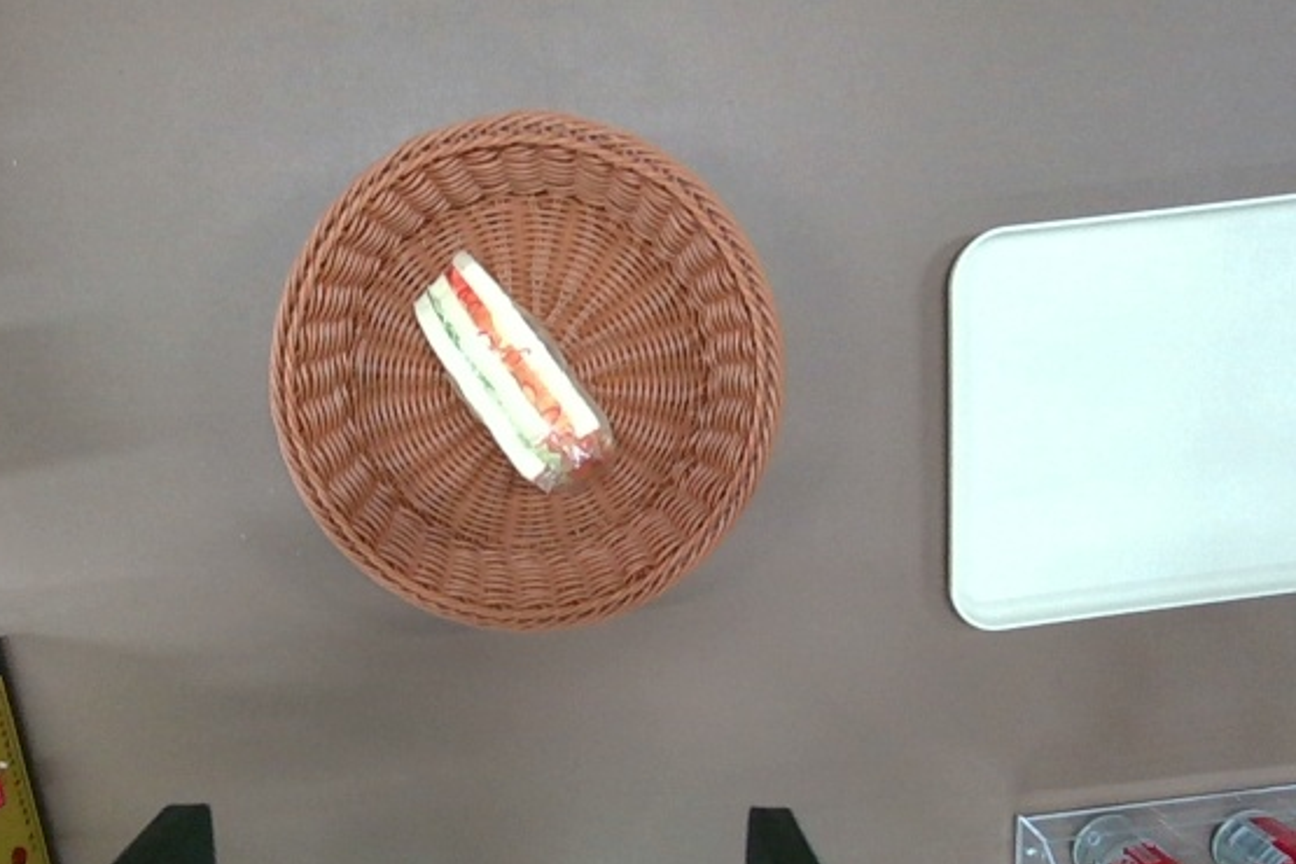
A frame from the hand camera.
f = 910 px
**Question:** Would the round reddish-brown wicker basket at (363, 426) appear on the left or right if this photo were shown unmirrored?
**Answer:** left

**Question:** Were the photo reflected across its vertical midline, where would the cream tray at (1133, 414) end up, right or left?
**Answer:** left

